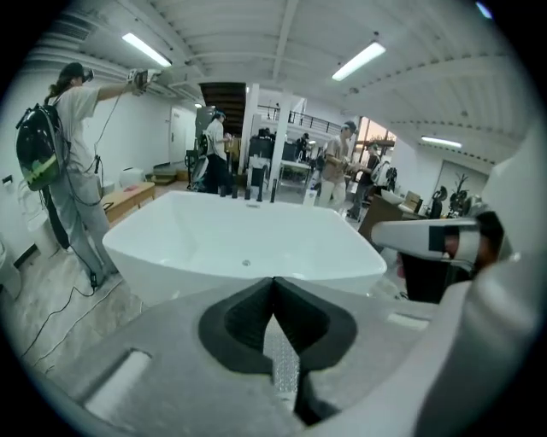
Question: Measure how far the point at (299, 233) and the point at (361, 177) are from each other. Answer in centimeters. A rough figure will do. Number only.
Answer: 198

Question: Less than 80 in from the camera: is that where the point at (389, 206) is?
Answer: Yep.

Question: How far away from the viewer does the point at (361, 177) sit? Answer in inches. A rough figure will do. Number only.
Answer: 83

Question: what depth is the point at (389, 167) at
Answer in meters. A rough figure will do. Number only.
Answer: 1.74

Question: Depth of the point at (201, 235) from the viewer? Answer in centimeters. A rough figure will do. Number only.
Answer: 95

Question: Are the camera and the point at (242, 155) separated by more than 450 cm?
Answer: Nope.

